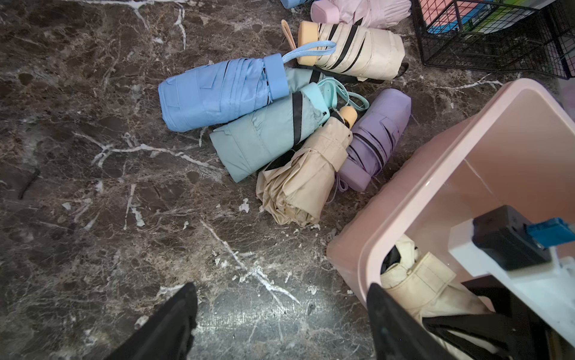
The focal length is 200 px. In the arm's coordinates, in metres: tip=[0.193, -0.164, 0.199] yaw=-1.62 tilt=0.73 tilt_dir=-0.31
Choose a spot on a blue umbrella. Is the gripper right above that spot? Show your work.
Blue umbrella: at (206, 96)
Where the gripper would land: (250, 253)
Gap right in the image ≈ -0.062 m
Gap up in the image ≈ 0.176 m
Image right, in the arm's axes = (cos(yaw), sin(yaw)) = (cos(-1.62), sin(-1.62)) = (-0.049, -0.999)
Image up, in the arm's axes = (-sin(yaw), cos(yaw)) = (0.999, -0.049)
Move = gap right × image right + gap up × image up = -0.062 × (-0.049, -0.999) + 0.176 × (0.999, -0.049) = (0.179, 0.053) m
New position = tip + move = (0.193, -0.164) + (0.179, 0.053) = (0.372, -0.111) m
Distance to move = √(0.179² + 0.053²) = 0.187 m
Lined up (within 0.02 m)? 0.187 ≥ 0.02, so no
